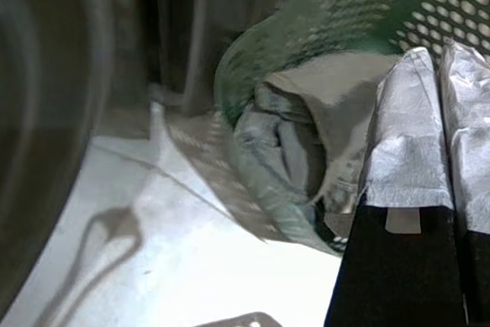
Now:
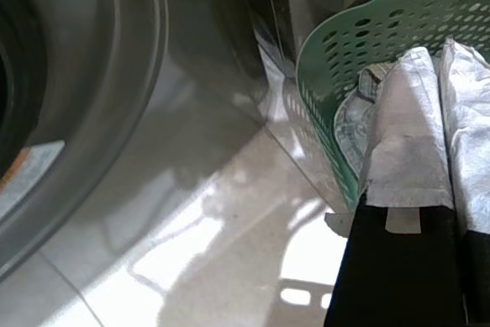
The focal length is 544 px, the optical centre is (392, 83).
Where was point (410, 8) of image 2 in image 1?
[310, 10]
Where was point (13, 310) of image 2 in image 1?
out of view
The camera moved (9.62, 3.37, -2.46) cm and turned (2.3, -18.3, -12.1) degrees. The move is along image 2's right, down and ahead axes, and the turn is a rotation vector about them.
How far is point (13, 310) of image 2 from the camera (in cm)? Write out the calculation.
Match in image 1: out of view, so can't triangulate
Depth ≈ 58.4 cm
